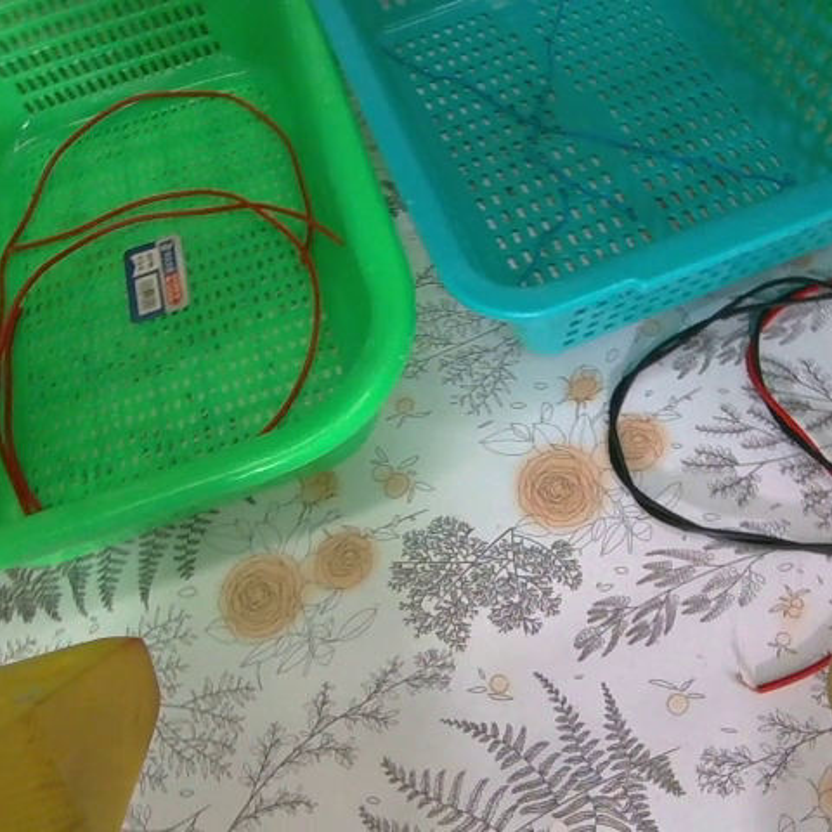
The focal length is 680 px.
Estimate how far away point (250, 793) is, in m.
0.278
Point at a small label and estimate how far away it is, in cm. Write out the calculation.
Pixel: (153, 267)
Endpoints: (127, 282), (186, 274)
Apparent size = sqrt((186 - 127)^2 + (282 - 274)^2) = 60 px
True size: about 3.5 cm
Depth = focal length * true size / apparent size = 680 * 3.5 / 60 = 39.7 cm
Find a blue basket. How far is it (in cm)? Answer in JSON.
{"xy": [604, 160], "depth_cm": 39.3}
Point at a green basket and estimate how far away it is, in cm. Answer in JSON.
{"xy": [137, 416], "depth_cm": 35.5}
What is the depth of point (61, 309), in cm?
39.0
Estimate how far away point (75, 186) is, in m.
0.430
